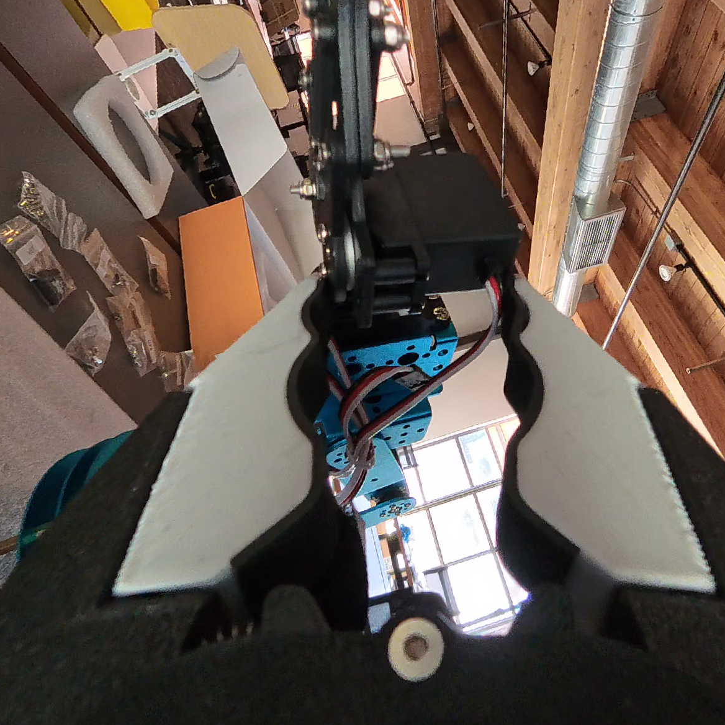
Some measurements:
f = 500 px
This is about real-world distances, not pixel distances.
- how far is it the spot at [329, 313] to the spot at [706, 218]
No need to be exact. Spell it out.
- Three hundred thirty-eight centimetres
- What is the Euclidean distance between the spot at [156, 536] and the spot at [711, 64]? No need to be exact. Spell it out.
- Three hundred sixty-three centimetres
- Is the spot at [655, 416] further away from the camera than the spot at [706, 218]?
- No
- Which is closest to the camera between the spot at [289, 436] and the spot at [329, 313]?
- The spot at [289, 436]
